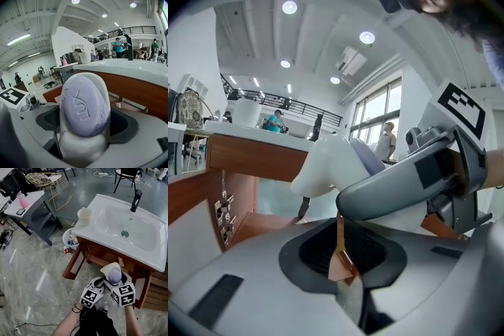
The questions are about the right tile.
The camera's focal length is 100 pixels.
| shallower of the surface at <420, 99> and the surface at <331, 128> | The surface at <420, 99>. |
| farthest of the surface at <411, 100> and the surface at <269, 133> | The surface at <411, 100>. |
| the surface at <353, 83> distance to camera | 4.60 meters. |
